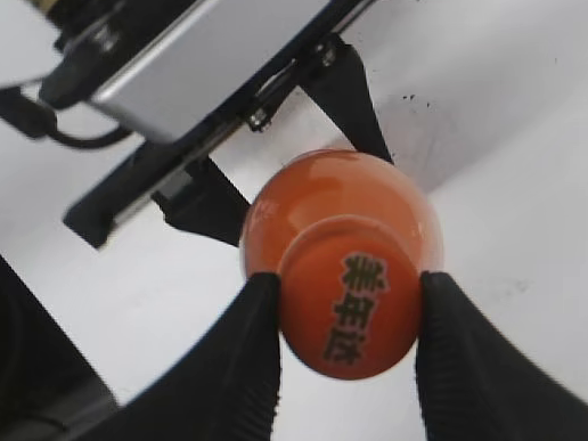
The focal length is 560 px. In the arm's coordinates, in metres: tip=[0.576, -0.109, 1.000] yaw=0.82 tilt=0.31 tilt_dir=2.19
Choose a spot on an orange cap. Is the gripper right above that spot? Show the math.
Orange cap: pixel (348, 307)
Where the gripper would land: (351, 319)
Offset right in the image ≈ -0.002 m
Offset up in the image ≈ 0.006 m
Image right, in the arm's axes = (cos(yaw), sin(yaw)) = (cos(0.82), sin(0.82)) = (0.682, 0.731)
Image up, in the arm's axes = (-sin(yaw), cos(yaw)) = (-0.731, 0.682)
Move = offset right × image right + offset up × image up = -0.002 × (0.682, 0.731) + 0.006 × (-0.731, 0.682) = (-0.006, 0.003) m
Target = tip + move = (0.576, -0.109) + (-0.006, 0.003) = (0.570, -0.106) m
Distance to move = √((-0.006)² + 0.003²) = 0.007 m
Lined up (within 0.02 m)? 0.007 < 0.02, so yes
